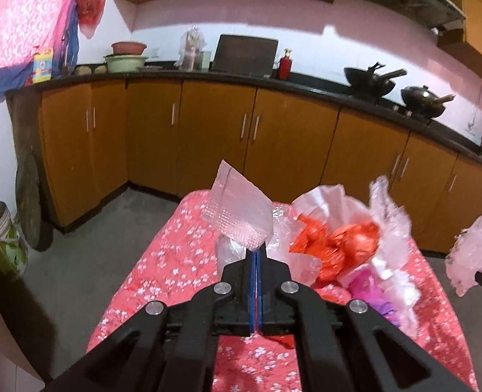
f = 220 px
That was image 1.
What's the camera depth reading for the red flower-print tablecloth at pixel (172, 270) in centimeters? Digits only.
28.9
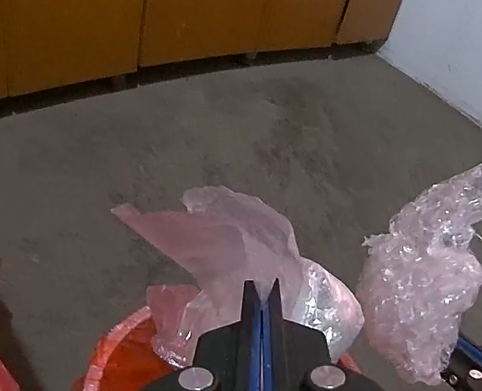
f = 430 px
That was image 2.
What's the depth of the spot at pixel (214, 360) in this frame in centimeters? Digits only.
8.8
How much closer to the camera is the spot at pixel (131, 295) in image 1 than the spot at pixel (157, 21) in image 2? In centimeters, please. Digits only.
85.6
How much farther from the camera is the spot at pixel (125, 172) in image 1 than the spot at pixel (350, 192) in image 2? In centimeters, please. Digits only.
20.0
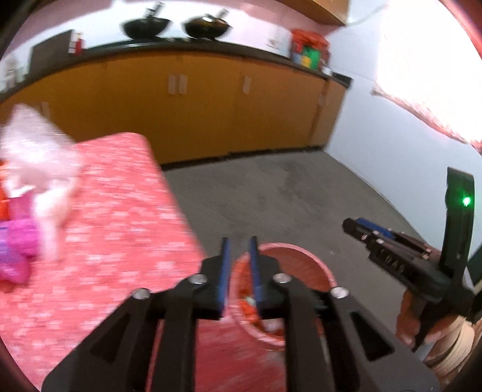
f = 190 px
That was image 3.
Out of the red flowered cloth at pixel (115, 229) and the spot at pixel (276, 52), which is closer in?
red flowered cloth at pixel (115, 229)
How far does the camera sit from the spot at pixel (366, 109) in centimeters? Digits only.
126.7
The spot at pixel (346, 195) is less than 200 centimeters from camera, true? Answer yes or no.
yes
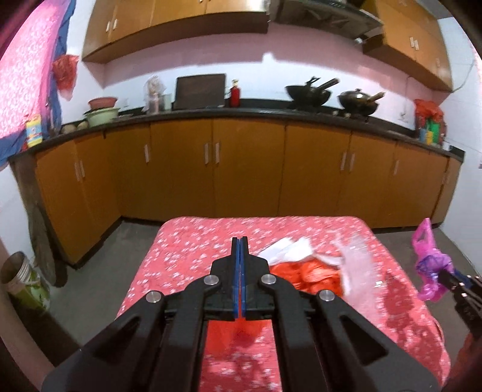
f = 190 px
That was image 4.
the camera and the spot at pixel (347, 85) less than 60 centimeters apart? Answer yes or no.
no
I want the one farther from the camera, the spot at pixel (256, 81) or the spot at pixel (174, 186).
spot at pixel (256, 81)
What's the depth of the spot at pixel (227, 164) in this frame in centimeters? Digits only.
98.5
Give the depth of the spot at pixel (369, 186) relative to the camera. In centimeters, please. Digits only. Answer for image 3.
144.2
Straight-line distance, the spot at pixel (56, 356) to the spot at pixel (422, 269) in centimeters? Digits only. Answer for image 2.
63.9
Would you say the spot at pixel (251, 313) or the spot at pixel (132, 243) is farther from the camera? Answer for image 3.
spot at pixel (251, 313)
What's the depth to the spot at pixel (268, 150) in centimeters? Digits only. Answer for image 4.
93.7
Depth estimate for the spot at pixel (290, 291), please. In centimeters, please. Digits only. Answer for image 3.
6.7
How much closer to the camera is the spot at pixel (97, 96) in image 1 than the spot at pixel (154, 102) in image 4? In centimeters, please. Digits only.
34.0
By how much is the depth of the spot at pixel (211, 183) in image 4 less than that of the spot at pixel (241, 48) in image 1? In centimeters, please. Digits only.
20.2
